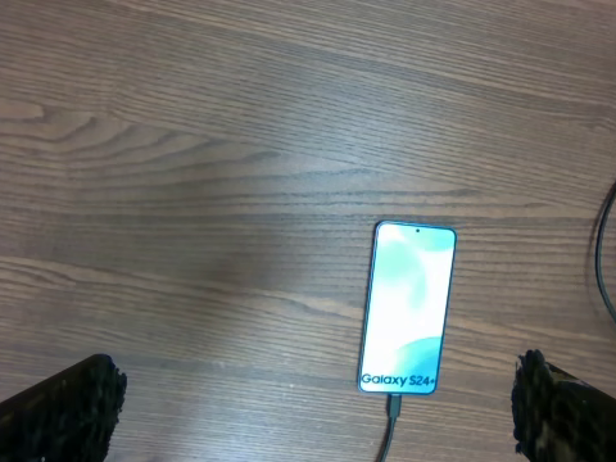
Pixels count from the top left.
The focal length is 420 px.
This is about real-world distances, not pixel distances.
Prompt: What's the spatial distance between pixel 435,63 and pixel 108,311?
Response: About 355 millimeters

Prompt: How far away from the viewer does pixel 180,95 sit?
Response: About 346 millimeters

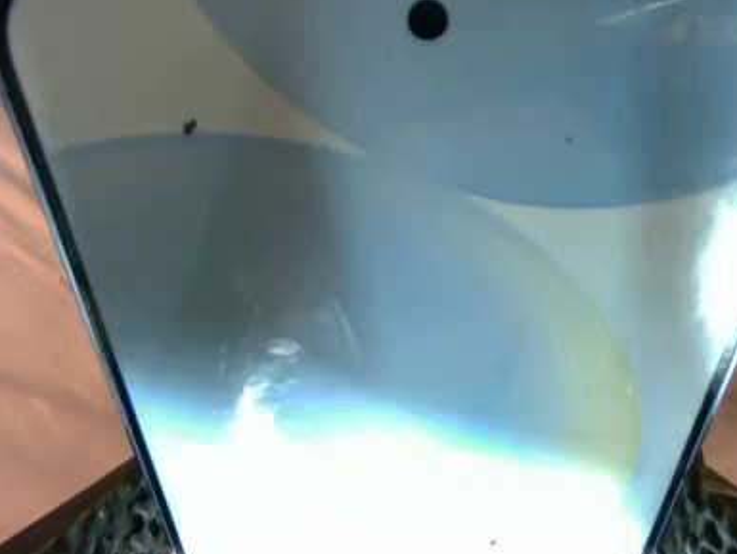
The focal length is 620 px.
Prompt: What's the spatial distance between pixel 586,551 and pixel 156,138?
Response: About 83 millimeters

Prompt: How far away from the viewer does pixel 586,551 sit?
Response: About 92 millimeters

